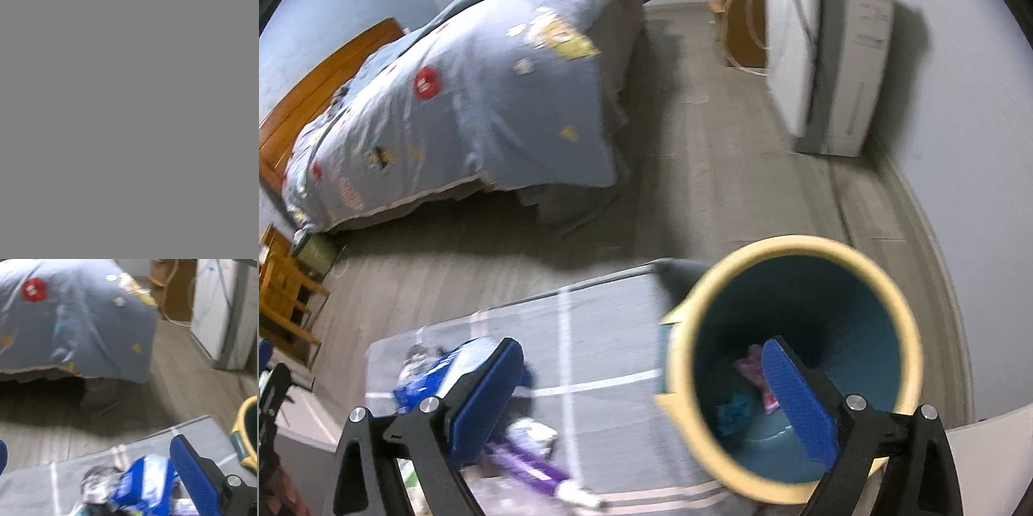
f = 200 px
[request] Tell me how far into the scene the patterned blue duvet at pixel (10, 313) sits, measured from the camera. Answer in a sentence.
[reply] The depth of the patterned blue duvet at pixel (10, 313) is 497 mm.
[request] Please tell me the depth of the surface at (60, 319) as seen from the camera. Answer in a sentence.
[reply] The surface at (60, 319) lies at roughly 519 mm from the camera.
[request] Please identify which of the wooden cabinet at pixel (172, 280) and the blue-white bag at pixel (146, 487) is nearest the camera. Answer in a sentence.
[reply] Between the wooden cabinet at pixel (172, 280) and the blue-white bag at pixel (146, 487), the lens is nearest to the blue-white bag.
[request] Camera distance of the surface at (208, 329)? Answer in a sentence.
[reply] The range from the camera to the surface at (208, 329) is 1043 mm.
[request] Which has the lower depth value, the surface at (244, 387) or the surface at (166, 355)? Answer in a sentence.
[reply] Looking at the surface at (244, 387) and the surface at (166, 355), what sits nearer the lens is the surface at (244, 387).
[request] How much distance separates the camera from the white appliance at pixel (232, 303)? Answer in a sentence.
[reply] Looking through the camera, the white appliance at pixel (232, 303) is about 803 mm away.
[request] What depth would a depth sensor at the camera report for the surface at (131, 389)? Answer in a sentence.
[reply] The estimated depth of the surface at (131, 389) from the camera is 865 mm.
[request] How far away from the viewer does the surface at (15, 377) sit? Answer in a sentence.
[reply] The surface at (15, 377) appears at a camera distance of 640 mm.
